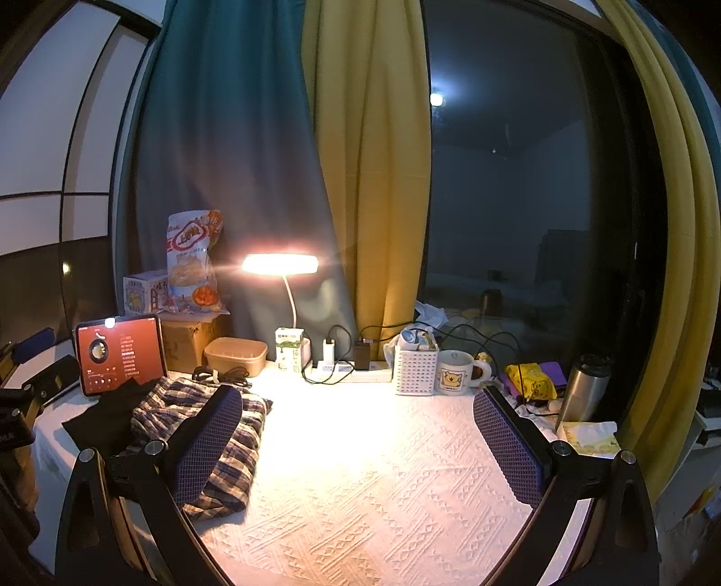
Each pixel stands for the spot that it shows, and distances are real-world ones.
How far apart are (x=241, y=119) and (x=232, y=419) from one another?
74.5 centimetres

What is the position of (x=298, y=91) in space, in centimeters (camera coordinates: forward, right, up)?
(44.1, -12.3, 45.7)

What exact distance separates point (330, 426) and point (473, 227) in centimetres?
68.7

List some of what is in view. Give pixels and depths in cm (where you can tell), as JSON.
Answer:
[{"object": "white basket", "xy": [416, 369], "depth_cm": 60.6}, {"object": "dark cloth", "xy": [105, 413]}]

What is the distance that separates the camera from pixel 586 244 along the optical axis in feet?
2.556

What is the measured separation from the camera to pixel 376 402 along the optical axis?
0.593 meters

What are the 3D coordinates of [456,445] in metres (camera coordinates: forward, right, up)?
(0.443, 0.183, -0.251)

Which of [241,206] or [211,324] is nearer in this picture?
[241,206]

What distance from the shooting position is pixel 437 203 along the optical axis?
2.482 feet

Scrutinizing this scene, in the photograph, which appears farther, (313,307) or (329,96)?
(313,307)

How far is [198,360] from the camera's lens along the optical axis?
2.036ft

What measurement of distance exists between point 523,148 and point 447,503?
3.363 ft

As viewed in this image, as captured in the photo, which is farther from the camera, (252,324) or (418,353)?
(252,324)

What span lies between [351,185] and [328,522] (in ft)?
2.133

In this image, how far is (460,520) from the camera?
283 mm

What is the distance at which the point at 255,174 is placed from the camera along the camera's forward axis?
0.590m

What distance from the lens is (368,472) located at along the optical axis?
392 millimetres

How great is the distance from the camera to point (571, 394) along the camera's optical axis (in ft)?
1.318
